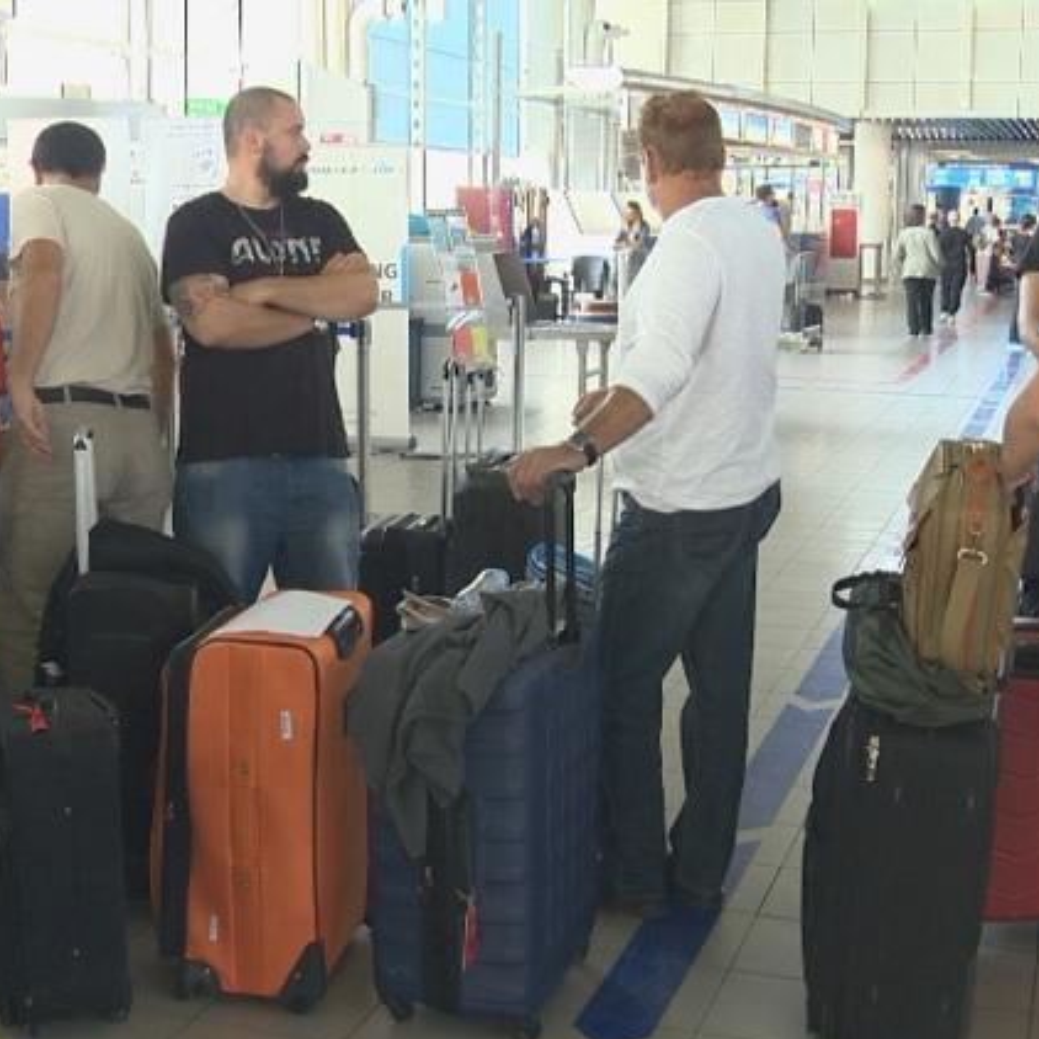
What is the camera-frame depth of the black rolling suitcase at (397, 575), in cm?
381.6
